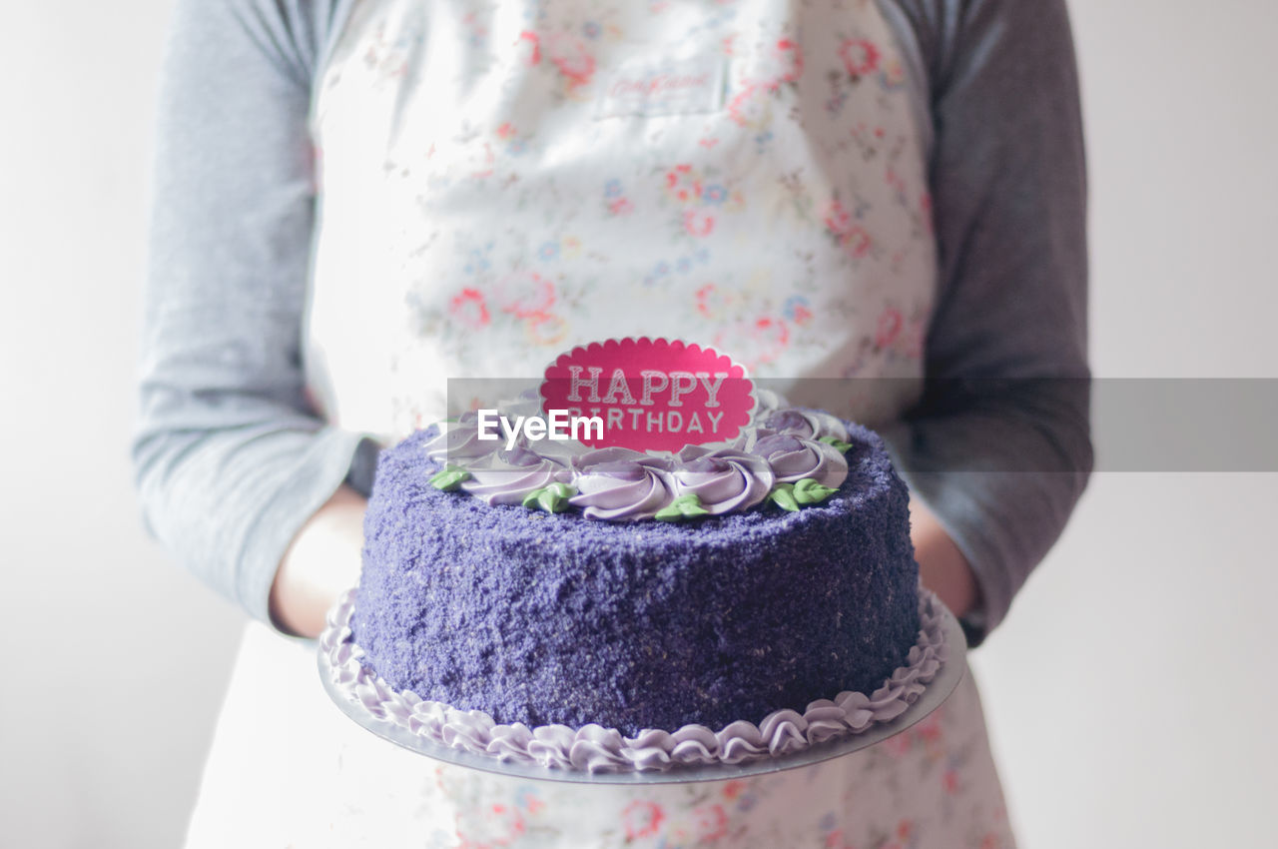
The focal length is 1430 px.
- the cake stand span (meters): 0.248
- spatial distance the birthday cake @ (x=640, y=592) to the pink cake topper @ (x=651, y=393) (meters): 0.103
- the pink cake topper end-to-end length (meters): 0.094
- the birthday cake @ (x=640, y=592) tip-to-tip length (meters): 0.242
